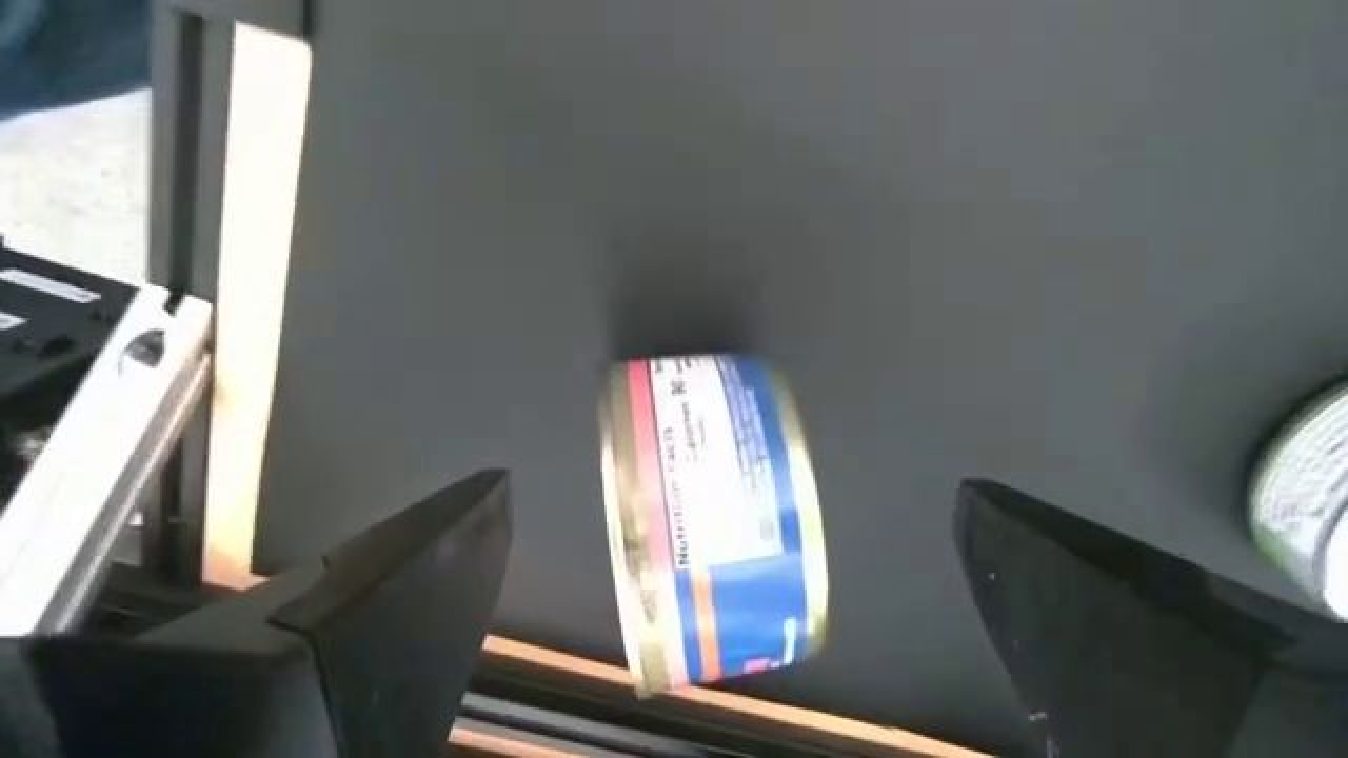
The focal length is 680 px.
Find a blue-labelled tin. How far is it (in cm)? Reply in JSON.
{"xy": [712, 525], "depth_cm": 13.9}
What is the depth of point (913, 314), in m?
0.208
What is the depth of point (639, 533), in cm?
14.0
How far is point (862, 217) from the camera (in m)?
0.196
